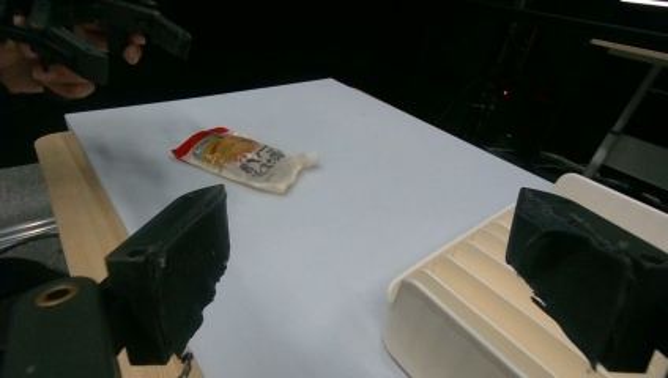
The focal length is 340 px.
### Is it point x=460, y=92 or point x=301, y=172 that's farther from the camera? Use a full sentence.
Of point x=460, y=92 and point x=301, y=172, the more remote from the camera is point x=460, y=92.

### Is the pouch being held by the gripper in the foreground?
No, it is not.

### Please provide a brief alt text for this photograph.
A spouted pouch and a cream slatted container on a white tabletop, viewed between dark gripper jaws.

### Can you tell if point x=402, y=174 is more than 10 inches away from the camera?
yes

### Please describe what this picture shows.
The picture shows a white tabletop bearing a red-edged pouch with a white cap and a cream slatted container, with dark gripper jaws in the foreground, part of a hand near another dark device at the upper left, and a dark background.

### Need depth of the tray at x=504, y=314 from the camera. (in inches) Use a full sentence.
The distance between the lens and the tray at x=504, y=314 is 8.6 inches.

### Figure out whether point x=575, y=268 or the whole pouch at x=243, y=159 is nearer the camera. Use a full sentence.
Between the whole pouch at x=243, y=159 and point x=575, y=268, the one more in the foreground is point x=575, y=268.

